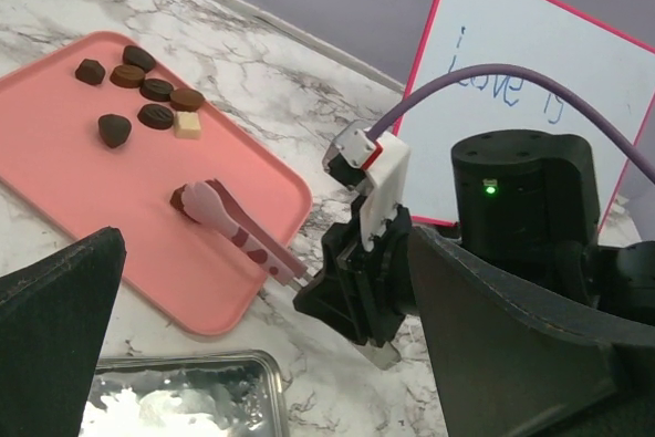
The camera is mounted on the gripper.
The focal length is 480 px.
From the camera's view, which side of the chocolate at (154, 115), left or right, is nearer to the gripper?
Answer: Right
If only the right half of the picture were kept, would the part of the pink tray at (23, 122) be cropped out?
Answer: Yes
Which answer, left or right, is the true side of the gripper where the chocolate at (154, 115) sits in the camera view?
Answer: Left
